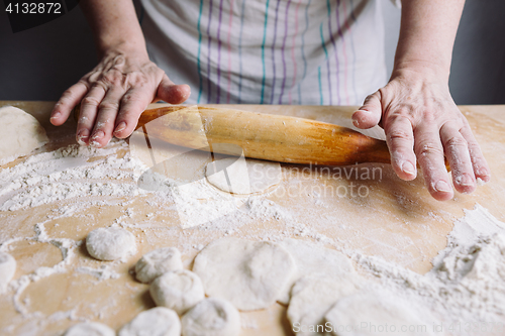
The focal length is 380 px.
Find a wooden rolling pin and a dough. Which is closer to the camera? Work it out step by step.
Wooden rolling pin: pixel (263, 136), depth ≈ 43.0 cm
Dough: pixel (244, 271), depth ≈ 30.5 cm
Depths: 30.5 < 43.0
Closer to the camera: dough
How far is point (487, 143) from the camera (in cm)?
47.8
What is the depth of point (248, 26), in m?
0.586
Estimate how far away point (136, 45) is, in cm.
56.1
